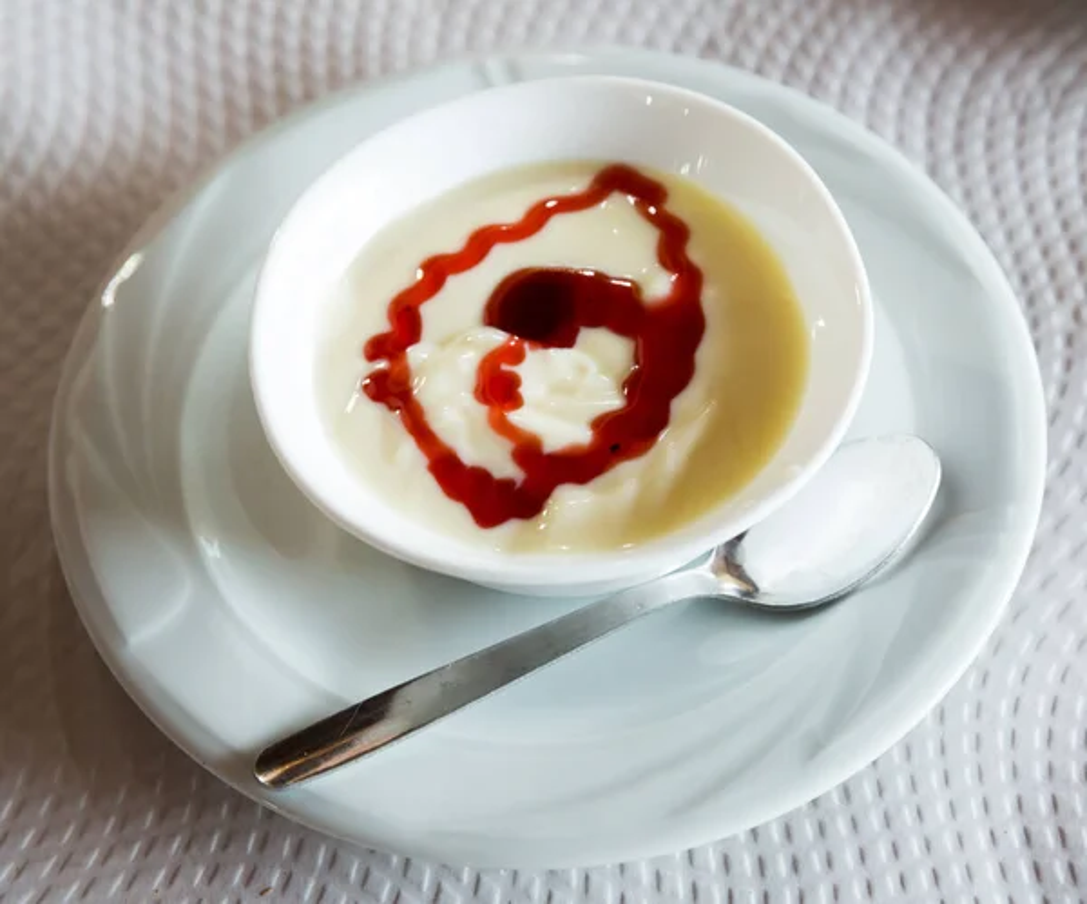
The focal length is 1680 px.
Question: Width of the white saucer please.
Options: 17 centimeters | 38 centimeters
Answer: 17 centimeters

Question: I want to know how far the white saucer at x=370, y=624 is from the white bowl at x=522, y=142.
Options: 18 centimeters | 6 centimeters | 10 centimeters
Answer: 10 centimeters

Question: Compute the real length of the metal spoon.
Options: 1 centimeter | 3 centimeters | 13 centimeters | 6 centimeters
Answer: 13 centimeters

